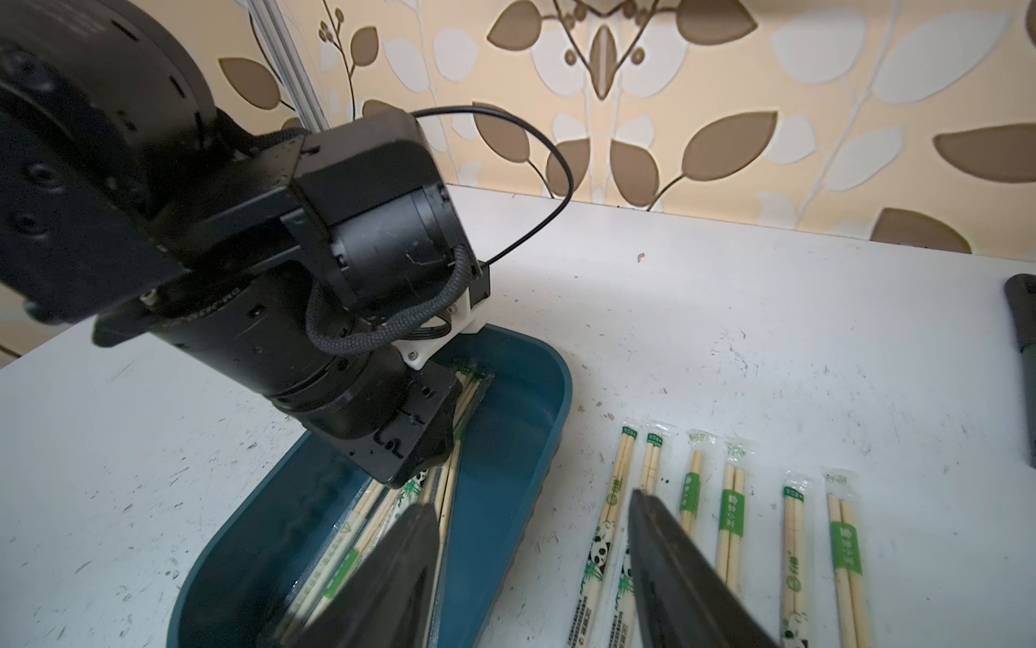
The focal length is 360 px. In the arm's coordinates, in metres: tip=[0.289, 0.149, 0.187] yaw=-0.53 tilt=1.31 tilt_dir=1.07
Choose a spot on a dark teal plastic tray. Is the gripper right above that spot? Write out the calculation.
Dark teal plastic tray: at (257, 554)
Going straight down, the gripper lands: below the image
Error right in the image: about -0.194 m
Error up in the image: about 0.040 m
Image right, in the arm's axes = (cos(yaw), sin(yaw)) = (cos(-0.53), sin(-0.53)) = (0.863, -0.506)
Image up, in the arm's axes = (-sin(yaw), cos(yaw)) = (0.506, 0.863)
Move = error right * image right + error up * image up = -0.194 * (0.863, -0.506) + 0.040 * (0.506, 0.863) = (-0.147, 0.133) m
Goal = tip + move = (0.289, 0.149) + (-0.147, 0.133) = (0.142, 0.282) m
Length of the move = sqrt((-0.147)^2 + 0.133^2) = 0.198 m
Lined up (within 0.02 m)? 0.198 >= 0.02, so no
